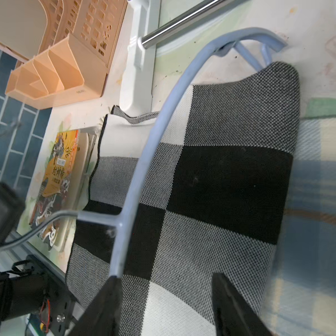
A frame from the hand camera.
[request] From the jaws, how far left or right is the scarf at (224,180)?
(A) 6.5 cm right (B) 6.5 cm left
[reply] A
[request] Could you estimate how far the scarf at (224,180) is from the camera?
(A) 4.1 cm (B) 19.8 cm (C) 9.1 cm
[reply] B
